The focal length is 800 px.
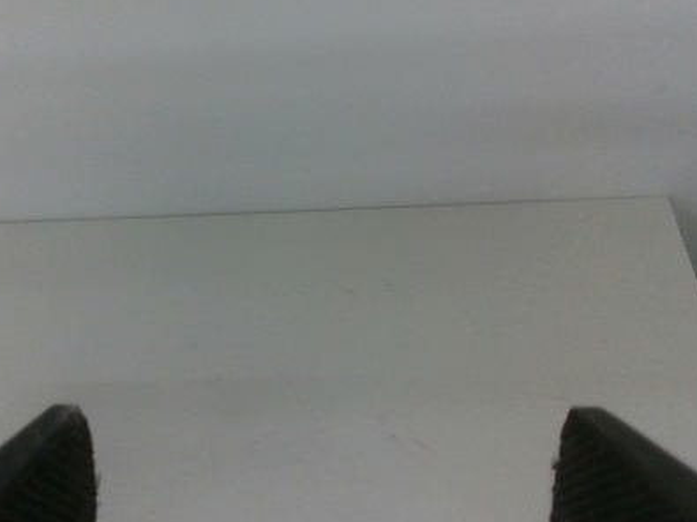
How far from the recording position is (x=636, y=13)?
56.7cm

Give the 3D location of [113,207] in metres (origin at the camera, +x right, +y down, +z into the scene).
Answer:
(-0.209, -0.048, 0.696)

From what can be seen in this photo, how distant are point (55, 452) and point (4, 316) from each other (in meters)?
0.592

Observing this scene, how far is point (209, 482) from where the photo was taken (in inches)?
21.04

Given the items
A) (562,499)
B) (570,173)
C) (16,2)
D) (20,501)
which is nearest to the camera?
(20,501)

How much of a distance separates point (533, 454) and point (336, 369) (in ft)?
0.480

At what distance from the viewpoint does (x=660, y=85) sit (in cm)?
61.1

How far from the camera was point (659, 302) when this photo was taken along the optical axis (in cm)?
61.6

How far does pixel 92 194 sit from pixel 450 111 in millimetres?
314

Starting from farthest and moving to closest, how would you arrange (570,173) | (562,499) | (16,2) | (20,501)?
(570,173) → (16,2) → (562,499) → (20,501)

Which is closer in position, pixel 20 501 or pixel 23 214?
pixel 20 501

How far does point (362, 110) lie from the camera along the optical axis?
622mm

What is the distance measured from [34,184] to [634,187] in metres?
0.508

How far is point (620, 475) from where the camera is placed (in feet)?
0.332

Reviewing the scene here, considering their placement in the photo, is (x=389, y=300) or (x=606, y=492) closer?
(x=606, y=492)

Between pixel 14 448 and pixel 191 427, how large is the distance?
18.90 inches

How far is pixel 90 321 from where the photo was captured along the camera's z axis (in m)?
0.629

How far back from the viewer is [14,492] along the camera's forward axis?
8.7cm

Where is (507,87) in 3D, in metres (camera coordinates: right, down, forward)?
(0.118, -0.130, 0.609)

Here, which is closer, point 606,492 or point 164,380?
point 606,492

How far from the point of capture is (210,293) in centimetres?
64.3

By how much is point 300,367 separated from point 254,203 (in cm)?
17.2

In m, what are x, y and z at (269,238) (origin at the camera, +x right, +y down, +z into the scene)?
(-0.068, -0.019, 0.679)
